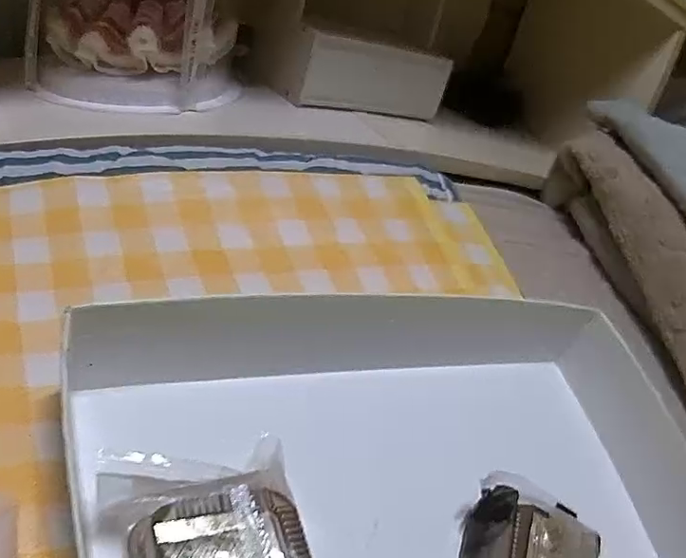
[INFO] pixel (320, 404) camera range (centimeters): 26.0
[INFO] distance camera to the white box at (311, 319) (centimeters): 25.6
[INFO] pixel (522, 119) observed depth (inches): 27.8
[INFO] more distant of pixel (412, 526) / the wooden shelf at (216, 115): wooden shelf at (216, 115)
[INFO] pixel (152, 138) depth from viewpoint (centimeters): 37.4
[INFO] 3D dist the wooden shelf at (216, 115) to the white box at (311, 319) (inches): 9.1
